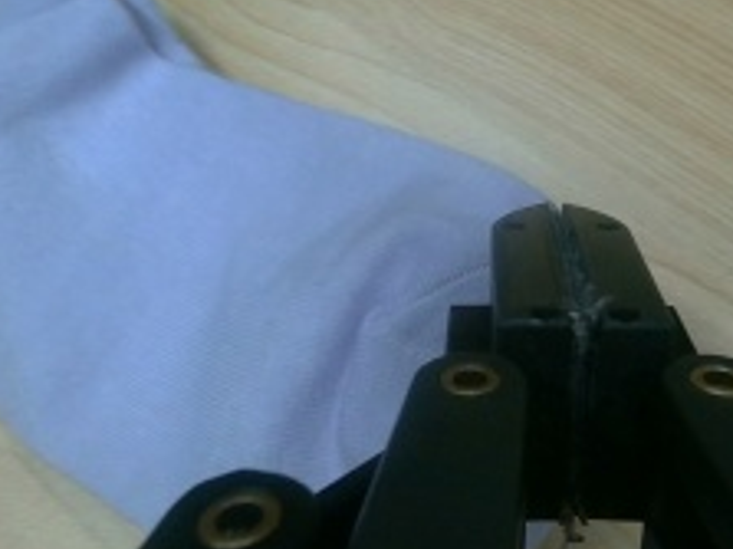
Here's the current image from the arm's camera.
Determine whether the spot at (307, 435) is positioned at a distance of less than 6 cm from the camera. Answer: no
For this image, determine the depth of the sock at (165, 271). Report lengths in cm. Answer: 15.0
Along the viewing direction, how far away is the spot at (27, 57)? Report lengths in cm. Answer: 16.1
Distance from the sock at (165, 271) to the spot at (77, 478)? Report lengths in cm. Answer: 4.1
